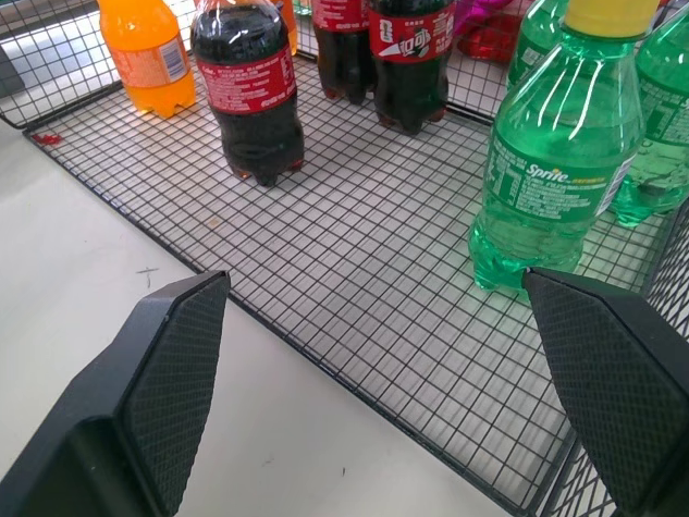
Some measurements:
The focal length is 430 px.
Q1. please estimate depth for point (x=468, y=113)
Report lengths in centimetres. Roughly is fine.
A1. 39

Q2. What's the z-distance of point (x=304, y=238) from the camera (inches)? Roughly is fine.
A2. 12

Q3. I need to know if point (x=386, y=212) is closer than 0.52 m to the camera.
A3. yes

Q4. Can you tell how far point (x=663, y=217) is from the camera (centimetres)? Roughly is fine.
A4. 30

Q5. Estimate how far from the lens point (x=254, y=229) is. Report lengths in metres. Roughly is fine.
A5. 0.31

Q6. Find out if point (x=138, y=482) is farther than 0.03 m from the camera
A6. yes

